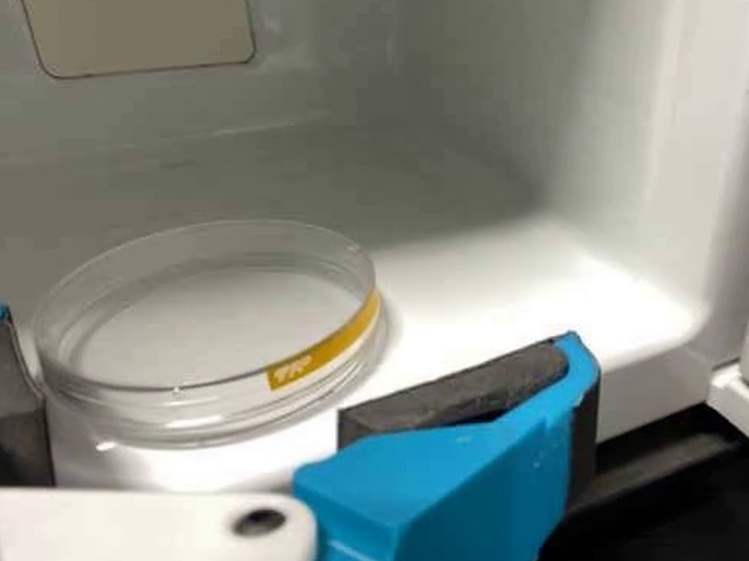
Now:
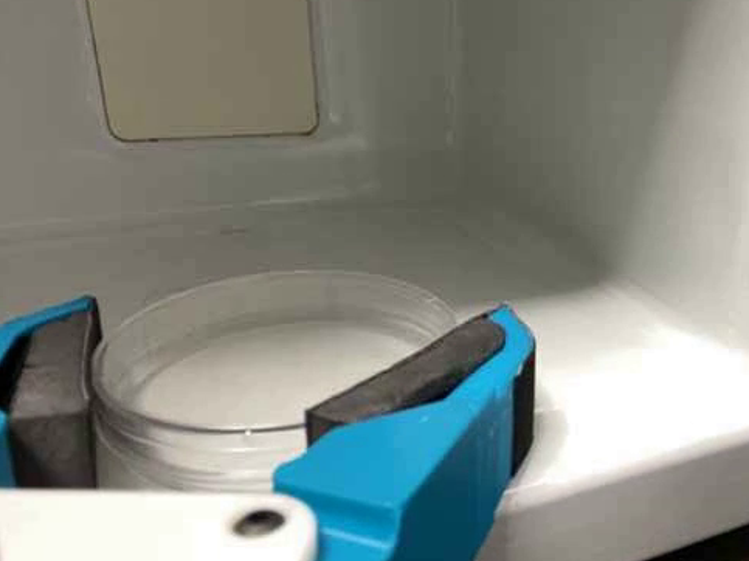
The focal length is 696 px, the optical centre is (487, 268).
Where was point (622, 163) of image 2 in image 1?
[548, 100]
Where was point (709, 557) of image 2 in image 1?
[615, 451]
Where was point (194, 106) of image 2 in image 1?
[127, 39]
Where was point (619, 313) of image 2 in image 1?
[545, 242]
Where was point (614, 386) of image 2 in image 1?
[535, 312]
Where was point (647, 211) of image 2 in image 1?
[570, 147]
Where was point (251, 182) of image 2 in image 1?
[192, 113]
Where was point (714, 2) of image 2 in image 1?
out of view
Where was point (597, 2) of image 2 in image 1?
out of view
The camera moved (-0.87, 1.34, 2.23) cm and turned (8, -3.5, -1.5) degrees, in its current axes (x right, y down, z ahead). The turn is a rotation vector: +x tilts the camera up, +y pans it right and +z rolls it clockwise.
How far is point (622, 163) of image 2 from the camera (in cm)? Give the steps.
Same point in image 1: (548, 100)
Lens distortion: small
With the camera's turn undone = (548, 100) rotated by (-8, 3.5, 1.5) degrees = (592, 201)
Shift in y = 201 - 163 = 38 px
Pixels from centre = 201 - 268 = -67 px
Depth = (focal length * move down - pixels from centre * move ahead) / shift = (696 * 1.34 - (-67) * 2.23) / 38 = (932.64 - (-149.41)) / 38 = 1082.05 / 38 = 28.5 cm
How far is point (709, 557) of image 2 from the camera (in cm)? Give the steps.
Same point in image 1: (615, 451)
Lens distortion: small
With the camera's turn undone = (615, 451) rotated by (-8, 3.5, 1.5) degrees = (661, 567)
Shift in x = 661 - 709 = -48 px
Pixels from centre = 661 - 487 = 174 px
Depth = (focal length * move right - pixels from centre * move ahead) / shift = (696 * (-0.87) - 174 * 2.23) / (-48) = (-605.52 - 388.02) / (-48) = -993.54 / (-48) = 20.7 cm
